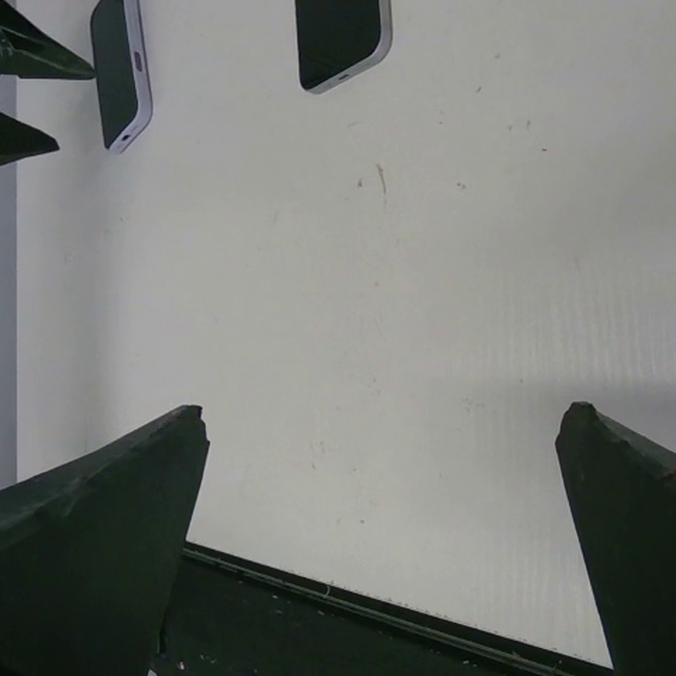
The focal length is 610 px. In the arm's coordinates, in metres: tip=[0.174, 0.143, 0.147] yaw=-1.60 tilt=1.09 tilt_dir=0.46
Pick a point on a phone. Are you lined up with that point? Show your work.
Phone: pixel (344, 27)
Going straight down, the gripper lands at: (608, 391)
Error right in the picture ≈ -0.150 m
Error up in the picture ≈ 0.207 m
Picture right, in the arm's axes = (cos(yaw), sin(yaw)) = (cos(-1.60), sin(-1.60)) = (-0.029, -1.000)
Picture up, in the arm's axes = (-sin(yaw), cos(yaw)) = (1.000, -0.029)
Move = error right * picture right + error up * picture up = -0.150 * (-0.029, -1.000) + 0.207 * (1.000, -0.029) = (0.211, 0.144) m
Goal = tip + move = (0.174, 0.143) + (0.211, 0.144) = (0.385, 0.287) m
Distance to move = sqrt(0.211^2 + 0.144^2) = 0.255 m
Lined up (within 0.02 m)? 0.255 >= 0.02, so no
